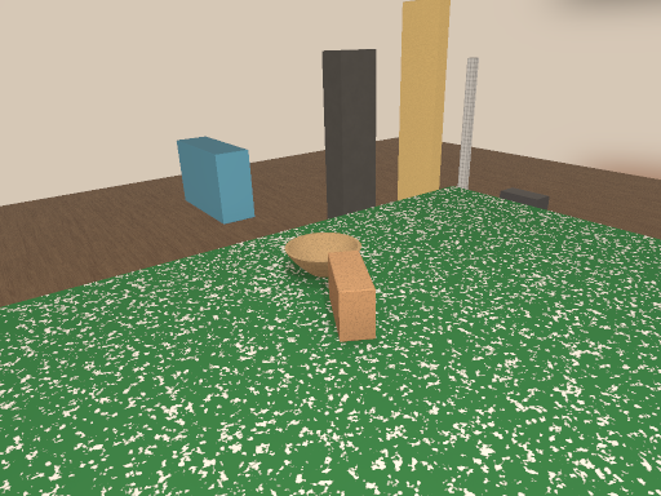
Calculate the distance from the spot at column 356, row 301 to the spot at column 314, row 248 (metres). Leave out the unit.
0.175
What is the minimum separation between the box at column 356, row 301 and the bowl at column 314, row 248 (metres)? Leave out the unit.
0.019
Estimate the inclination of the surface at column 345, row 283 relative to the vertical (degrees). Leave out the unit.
89
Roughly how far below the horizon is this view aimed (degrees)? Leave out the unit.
23
